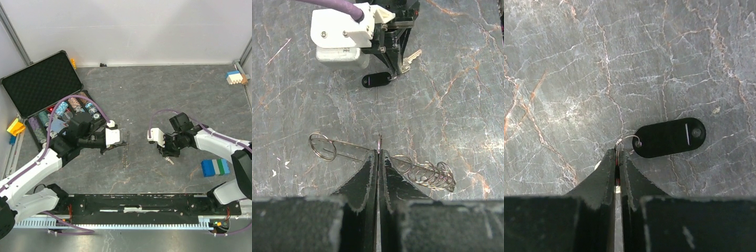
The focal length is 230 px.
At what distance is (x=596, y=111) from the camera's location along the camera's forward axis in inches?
6.04

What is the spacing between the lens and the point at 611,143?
159 mm

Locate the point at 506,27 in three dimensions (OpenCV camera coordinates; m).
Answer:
(-0.076, -0.061, 0.140)

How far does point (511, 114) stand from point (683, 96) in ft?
0.38

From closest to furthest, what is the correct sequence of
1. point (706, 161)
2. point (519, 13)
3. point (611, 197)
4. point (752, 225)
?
point (752, 225) → point (611, 197) → point (519, 13) → point (706, 161)

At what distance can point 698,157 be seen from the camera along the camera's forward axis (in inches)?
6.36

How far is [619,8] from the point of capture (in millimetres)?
138

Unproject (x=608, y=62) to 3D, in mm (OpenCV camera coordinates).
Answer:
(-13, -40, 146)

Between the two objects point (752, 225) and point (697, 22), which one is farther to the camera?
point (697, 22)

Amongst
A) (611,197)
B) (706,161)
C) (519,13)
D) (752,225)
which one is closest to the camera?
(752,225)

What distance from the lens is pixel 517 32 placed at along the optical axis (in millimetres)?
141

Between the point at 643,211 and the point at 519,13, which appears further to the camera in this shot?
the point at 519,13

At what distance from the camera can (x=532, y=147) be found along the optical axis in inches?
6.28

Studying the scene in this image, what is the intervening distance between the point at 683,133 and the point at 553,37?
0.10 m

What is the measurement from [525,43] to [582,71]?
0.04 m

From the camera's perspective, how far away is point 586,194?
7.8cm

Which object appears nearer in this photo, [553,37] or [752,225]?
[752,225]

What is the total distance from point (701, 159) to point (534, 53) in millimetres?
131

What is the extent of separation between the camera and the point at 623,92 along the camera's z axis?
0.493 feet

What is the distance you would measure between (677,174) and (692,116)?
43 mm

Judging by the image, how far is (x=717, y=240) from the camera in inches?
1.20

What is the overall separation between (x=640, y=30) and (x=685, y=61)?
33 mm

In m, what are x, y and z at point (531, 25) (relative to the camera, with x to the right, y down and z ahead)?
(-0.060, -0.062, 0.140)
